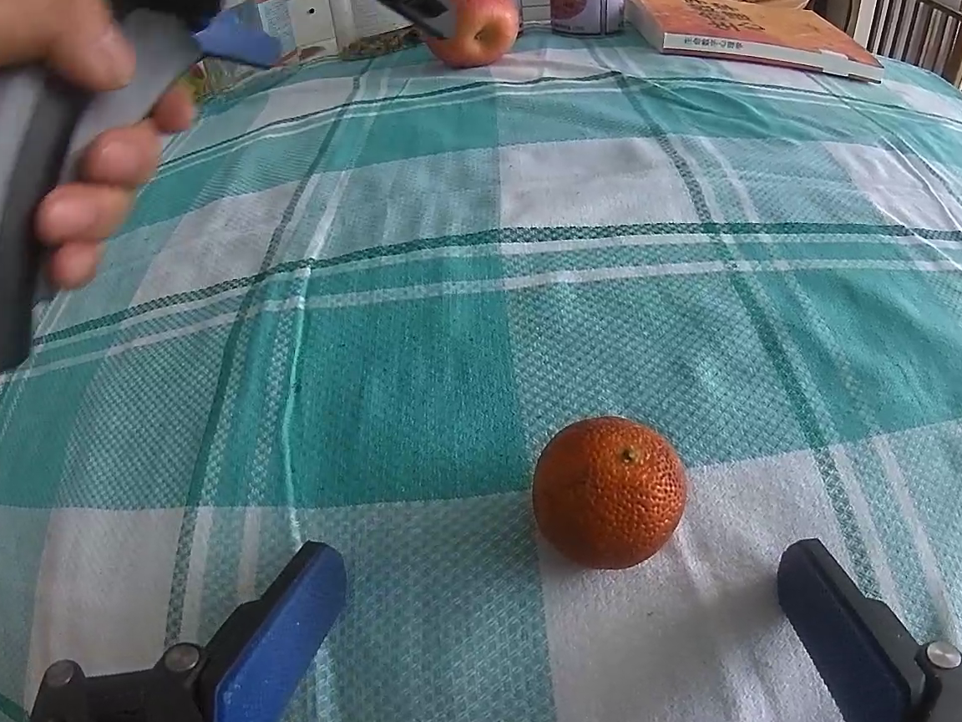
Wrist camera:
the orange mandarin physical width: 0.031 meters.
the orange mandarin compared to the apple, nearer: The orange mandarin.
